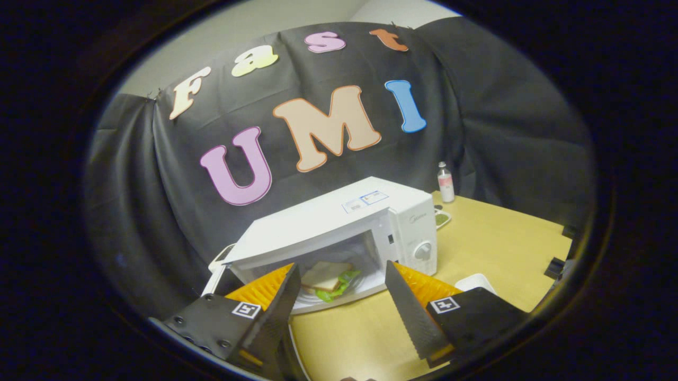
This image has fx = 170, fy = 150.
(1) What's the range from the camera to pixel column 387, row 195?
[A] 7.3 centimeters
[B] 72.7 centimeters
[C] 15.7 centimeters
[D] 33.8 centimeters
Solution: D
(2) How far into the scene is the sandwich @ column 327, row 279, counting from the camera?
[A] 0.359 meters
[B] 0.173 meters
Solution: A
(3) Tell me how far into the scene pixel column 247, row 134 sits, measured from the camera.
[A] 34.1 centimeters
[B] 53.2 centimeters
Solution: B
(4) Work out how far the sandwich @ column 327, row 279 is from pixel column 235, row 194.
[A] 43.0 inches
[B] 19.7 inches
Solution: B
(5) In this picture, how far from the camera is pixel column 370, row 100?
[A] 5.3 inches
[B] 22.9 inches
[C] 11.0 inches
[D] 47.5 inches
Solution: B
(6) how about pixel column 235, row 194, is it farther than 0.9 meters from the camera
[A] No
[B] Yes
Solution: A
